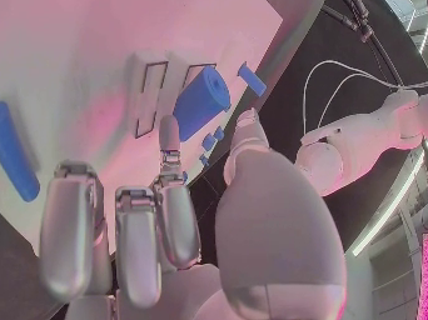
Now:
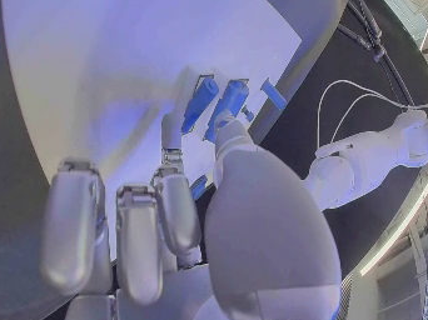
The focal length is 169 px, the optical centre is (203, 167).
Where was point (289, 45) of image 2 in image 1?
[270, 27]
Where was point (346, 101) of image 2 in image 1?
[332, 83]
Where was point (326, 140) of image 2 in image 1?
[312, 125]
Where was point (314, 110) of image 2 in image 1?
[299, 94]
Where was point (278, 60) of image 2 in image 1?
[257, 43]
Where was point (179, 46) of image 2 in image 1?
[122, 37]
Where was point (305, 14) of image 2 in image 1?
out of view
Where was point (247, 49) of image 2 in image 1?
[216, 31]
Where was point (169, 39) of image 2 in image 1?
[106, 30]
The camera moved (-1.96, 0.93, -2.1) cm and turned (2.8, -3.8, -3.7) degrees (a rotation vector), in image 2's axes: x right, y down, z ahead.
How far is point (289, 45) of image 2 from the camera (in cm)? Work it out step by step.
In image 1: (270, 27)
Lens distortion: too large to triangulate
Estimated depth: about 23.6 cm
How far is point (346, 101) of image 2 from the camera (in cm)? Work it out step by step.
In image 1: (332, 83)
Lens distortion: too large to triangulate
Estimated depth: about 50.8 cm
